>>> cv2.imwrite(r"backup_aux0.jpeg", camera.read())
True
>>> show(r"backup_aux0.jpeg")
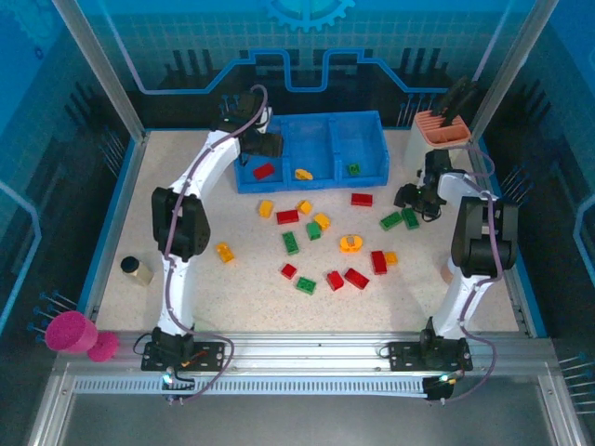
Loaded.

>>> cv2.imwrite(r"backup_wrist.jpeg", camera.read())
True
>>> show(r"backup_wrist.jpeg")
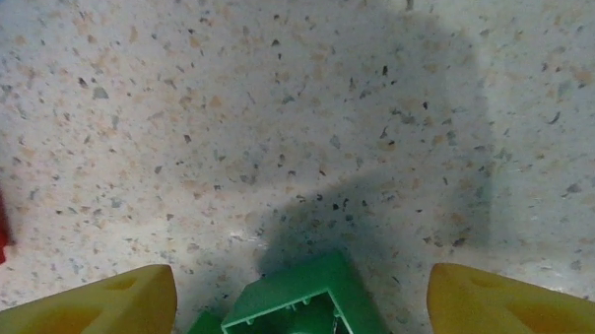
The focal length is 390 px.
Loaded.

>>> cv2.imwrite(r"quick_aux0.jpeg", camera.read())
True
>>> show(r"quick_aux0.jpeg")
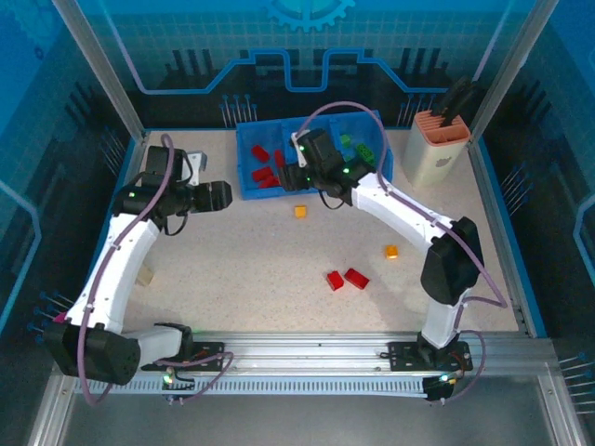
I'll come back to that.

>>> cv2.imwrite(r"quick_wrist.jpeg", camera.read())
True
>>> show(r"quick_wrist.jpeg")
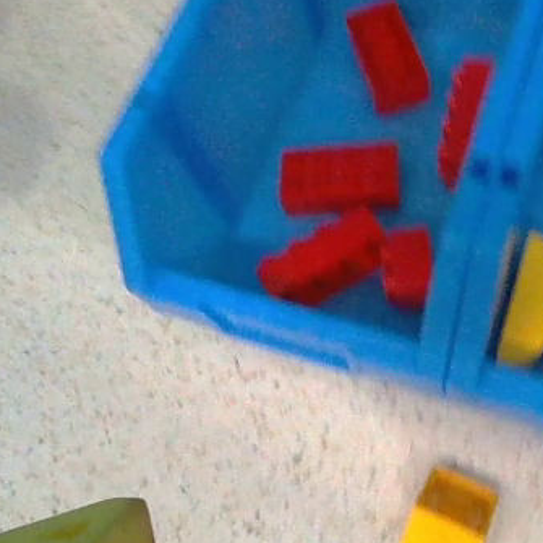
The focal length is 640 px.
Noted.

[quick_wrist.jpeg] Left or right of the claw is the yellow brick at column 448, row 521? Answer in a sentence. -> With respect to the fingers, the yellow brick at column 448, row 521 is located on the right.
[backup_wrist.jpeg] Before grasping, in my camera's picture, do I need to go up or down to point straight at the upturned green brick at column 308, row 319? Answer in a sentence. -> To point right at the upturned green brick at column 308, row 319, the image-frame shift for the gripper is down.
